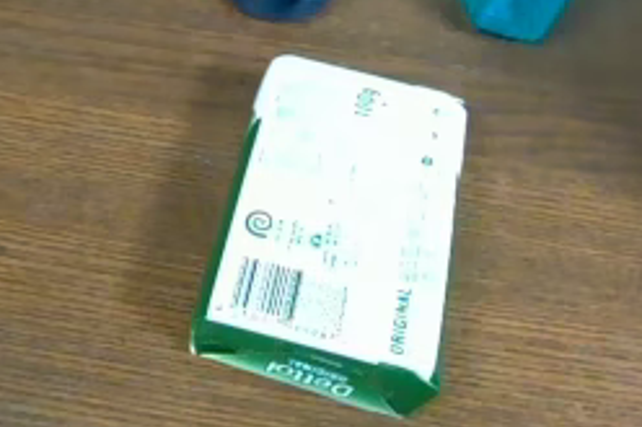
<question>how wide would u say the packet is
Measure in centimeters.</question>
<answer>5.4</answer>
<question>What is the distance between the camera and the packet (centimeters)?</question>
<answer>20.2</answer>
